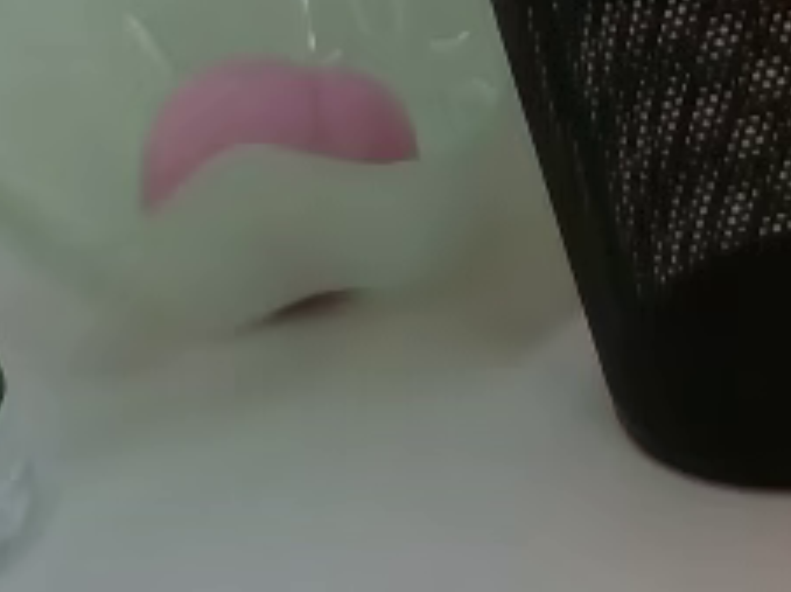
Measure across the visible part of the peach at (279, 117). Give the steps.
Actual size ~ 5.7 cm
Edge pixels: (148, 143), (395, 95)
Size in the image = sqrt((395 - 148)**2 + (143 - 95)**2) = 252 px
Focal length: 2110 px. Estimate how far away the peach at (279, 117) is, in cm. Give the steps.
Distance = focal length * actual size / size in the image = 2110 * 5.7 / 252 = 47.7 cm
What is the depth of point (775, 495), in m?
0.37
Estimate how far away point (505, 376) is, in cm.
43.0
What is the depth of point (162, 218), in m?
0.45
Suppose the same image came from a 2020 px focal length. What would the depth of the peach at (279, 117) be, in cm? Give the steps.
Distance = focal length * actual size / size in the image = 2020 * 5.7 / 252 = 45.7 cm
